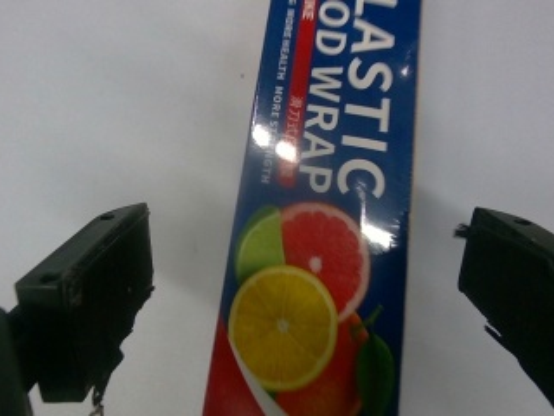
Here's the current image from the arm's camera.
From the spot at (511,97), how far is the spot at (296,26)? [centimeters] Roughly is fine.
12cm.
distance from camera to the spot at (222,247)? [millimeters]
158mm.
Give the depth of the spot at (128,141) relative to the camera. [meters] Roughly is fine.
0.16m.
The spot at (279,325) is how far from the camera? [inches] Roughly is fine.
4in.
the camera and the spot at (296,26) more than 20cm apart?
No.
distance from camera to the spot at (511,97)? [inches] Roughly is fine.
7in.
